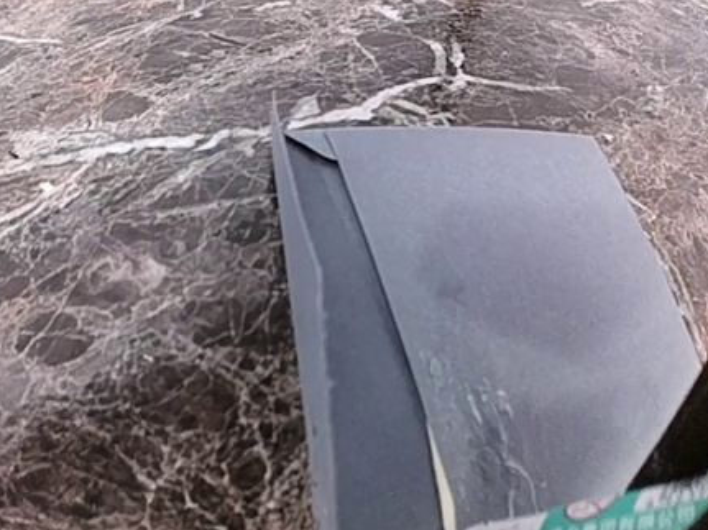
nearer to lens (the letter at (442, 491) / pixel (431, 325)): The letter at (442, 491)
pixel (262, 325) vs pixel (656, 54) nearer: Pixel (262, 325)
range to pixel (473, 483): 11.3 cm
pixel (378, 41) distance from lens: 20.3 cm
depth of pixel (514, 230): 15.6 cm
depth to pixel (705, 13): 29.1 cm
